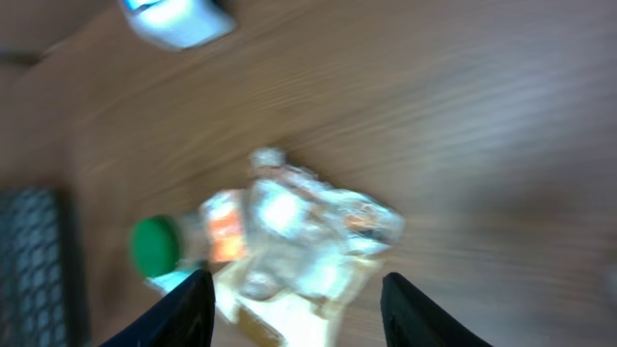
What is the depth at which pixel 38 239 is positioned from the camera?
0.562 m

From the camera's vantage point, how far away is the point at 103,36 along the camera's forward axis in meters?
0.527

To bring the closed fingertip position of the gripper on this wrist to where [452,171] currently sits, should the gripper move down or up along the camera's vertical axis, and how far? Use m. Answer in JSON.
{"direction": "up", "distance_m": 0.036}

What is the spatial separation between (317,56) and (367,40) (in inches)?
2.06

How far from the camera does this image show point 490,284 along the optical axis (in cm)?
23.8

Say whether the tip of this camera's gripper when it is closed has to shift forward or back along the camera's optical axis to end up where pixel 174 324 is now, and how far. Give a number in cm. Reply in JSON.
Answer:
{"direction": "back", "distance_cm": 3.1}

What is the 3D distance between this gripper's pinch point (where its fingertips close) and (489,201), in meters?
0.198

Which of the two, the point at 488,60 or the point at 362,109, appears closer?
the point at 488,60

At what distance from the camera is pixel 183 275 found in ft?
1.297

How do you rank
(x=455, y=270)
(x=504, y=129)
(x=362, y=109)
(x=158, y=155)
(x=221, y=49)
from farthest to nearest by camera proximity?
1. (x=158, y=155)
2. (x=221, y=49)
3. (x=362, y=109)
4. (x=455, y=270)
5. (x=504, y=129)

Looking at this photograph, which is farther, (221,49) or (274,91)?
(221,49)

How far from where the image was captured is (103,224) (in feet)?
1.851

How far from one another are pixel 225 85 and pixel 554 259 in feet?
1.172

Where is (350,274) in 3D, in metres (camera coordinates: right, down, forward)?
(0.042, 0.095, 0.290)

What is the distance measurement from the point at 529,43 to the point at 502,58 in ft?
0.057

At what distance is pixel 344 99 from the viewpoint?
29.5cm

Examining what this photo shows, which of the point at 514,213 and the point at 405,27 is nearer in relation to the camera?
the point at 514,213

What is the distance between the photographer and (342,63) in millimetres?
293

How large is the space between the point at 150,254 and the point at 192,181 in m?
0.115

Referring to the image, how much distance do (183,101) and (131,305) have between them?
0.364 metres

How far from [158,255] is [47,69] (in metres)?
0.597

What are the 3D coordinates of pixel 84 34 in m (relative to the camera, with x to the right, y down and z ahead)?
(-0.402, -0.251, 0.562)

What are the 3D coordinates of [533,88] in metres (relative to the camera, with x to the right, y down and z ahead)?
(0.160, -0.059, 0.217)

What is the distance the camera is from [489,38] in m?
0.229

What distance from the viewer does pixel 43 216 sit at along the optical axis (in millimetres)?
572

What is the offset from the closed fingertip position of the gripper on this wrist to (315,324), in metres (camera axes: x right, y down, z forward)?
(0.010, 0.115, 0.213)

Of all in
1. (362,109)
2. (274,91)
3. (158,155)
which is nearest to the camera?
(362,109)
